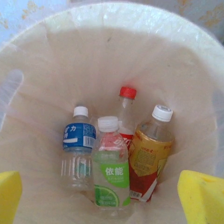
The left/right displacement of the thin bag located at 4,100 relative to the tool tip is eleven centimetres to the left.
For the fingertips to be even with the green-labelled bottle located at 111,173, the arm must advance thirteen centimetres.
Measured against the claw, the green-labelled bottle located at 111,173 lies right.
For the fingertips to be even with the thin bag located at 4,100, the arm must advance thirteen centimetres.
